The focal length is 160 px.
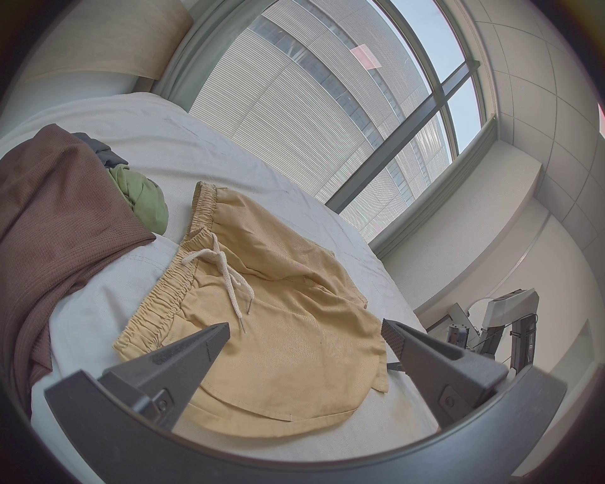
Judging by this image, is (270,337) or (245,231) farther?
(245,231)

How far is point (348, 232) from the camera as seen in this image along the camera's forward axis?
1159 millimetres

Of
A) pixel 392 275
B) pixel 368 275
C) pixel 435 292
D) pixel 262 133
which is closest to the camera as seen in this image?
pixel 368 275

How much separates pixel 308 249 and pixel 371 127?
1384 mm

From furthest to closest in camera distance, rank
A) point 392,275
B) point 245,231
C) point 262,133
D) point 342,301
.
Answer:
point 392,275 > point 262,133 > point 342,301 > point 245,231

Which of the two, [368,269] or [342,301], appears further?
[368,269]

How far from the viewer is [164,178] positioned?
0.805 feet

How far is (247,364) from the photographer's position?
14.3 centimetres

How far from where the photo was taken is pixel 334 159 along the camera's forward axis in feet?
4.125

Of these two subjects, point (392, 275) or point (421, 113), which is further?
point (392, 275)

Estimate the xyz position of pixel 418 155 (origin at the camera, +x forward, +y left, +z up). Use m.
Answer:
(1.320, -1.186, 0.891)

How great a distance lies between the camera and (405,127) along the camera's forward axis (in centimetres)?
111.8

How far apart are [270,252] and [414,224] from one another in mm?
2075

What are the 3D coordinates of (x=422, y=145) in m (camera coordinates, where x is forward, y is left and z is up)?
(1.252, -1.202, 0.977)

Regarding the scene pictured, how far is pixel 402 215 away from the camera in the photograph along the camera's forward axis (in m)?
1.662

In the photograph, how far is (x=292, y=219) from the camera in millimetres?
560

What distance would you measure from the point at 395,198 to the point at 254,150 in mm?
1482

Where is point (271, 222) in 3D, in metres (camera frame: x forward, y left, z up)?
(0.300, 0.057, 0.038)

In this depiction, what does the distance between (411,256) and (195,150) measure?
2.230 metres

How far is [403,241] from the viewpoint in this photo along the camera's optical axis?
1872mm

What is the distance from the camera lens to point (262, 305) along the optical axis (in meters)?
0.222

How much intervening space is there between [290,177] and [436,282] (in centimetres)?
189.8

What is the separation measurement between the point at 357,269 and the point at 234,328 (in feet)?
1.943
